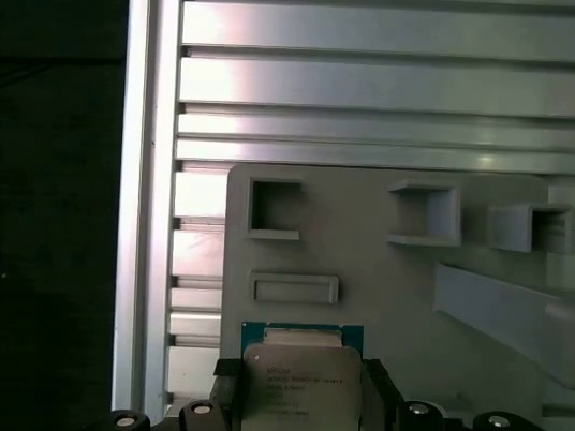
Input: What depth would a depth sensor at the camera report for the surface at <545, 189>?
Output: The estimated depth of the surface at <545, 189> from the camera is 0.294 metres.
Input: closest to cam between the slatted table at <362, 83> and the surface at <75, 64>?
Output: Between the slatted table at <362, 83> and the surface at <75, 64>, the lens is nearest to the slatted table at <362, 83>.
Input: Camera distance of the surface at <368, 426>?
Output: Relative to the camera, the surface at <368, 426> sits at a depth of 0.140 metres.
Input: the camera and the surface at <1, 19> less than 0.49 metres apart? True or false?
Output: False.
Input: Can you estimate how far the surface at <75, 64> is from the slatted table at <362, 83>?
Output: From the slatted table at <362, 83> to the surface at <75, 64> it is 1.053 metres.
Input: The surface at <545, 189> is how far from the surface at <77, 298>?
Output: The distance from the surface at <77, 298> to the surface at <545, 189> is 1.095 metres.
